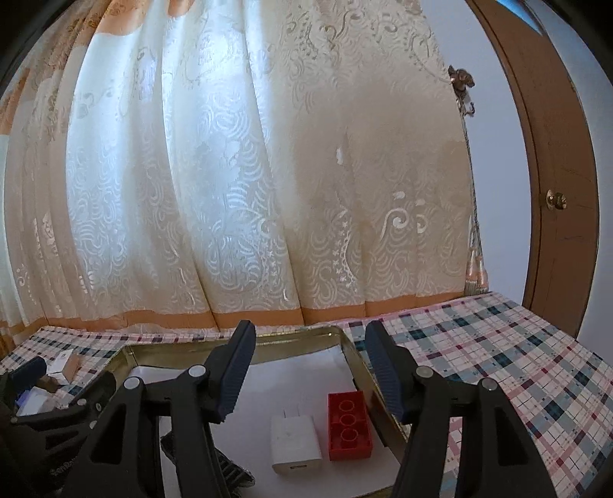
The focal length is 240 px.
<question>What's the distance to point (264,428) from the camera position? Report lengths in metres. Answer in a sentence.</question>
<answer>From where the picture was taken, point (264,428) is about 0.176 m away.</answer>
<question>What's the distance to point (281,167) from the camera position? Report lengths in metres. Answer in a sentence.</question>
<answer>From where the picture was taken, point (281,167) is about 0.309 m away.</answer>
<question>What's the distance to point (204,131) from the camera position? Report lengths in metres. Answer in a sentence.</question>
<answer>From where the picture was taken, point (204,131) is about 0.271 m away.</answer>
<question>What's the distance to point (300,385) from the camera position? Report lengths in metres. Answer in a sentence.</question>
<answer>From where the picture was taken, point (300,385) is about 0.228 m away.</answer>
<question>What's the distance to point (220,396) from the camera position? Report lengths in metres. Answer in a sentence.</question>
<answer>From where the picture was taken, point (220,396) is about 0.065 m away.</answer>
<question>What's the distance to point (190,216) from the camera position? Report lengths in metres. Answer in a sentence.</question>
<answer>From where the picture was taken, point (190,216) is about 0.318 m away.</answer>
